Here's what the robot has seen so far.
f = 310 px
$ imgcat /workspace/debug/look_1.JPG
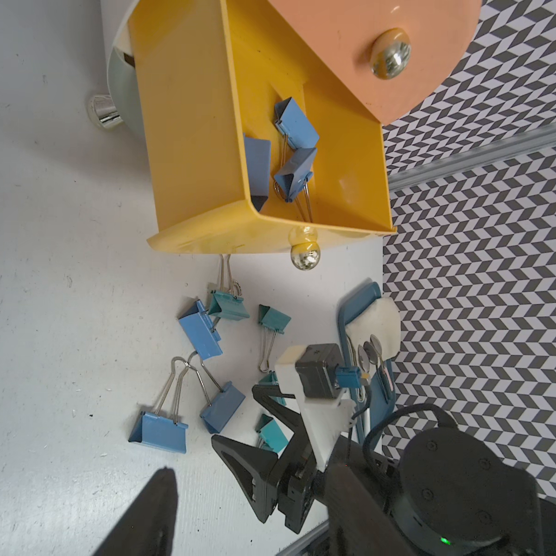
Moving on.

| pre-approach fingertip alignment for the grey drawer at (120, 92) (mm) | 75 left, then 109 up |
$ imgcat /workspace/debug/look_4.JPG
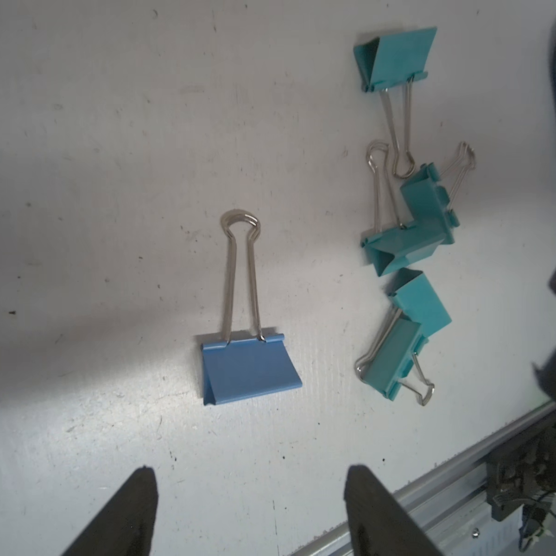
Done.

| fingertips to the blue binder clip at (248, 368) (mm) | 79 |
